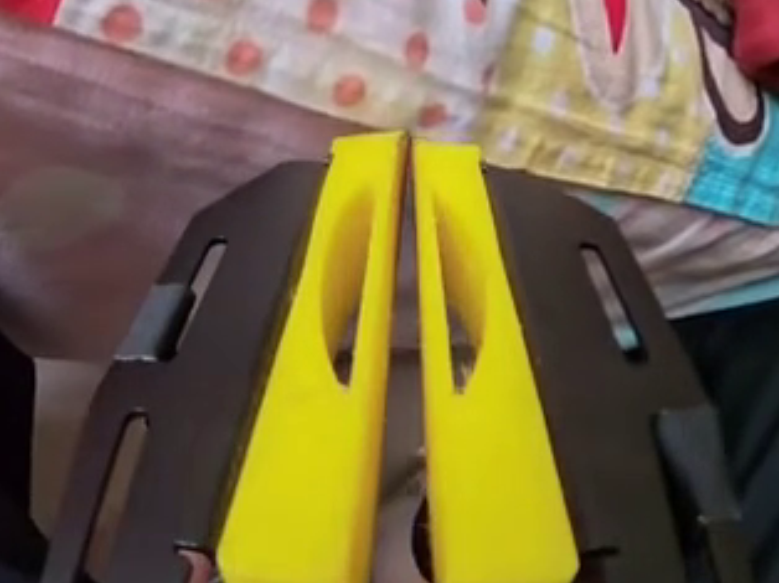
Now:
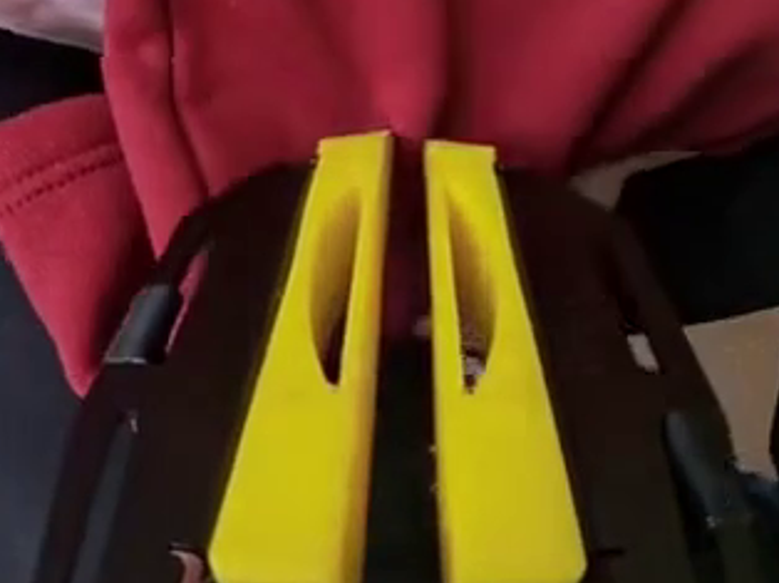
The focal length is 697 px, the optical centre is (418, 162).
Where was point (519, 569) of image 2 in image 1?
on the gripper
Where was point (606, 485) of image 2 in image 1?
on the gripper
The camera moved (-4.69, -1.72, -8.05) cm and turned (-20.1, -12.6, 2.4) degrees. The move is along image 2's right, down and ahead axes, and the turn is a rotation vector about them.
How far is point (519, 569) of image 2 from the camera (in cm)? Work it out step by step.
Match in image 1: it moves with the camera, so can't triangulate
Estimated depth ≈ 6.2 cm
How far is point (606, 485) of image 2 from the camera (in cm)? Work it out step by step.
Match in image 1: it moves with the camera, so can't triangulate
Estimated depth ≈ 6.9 cm
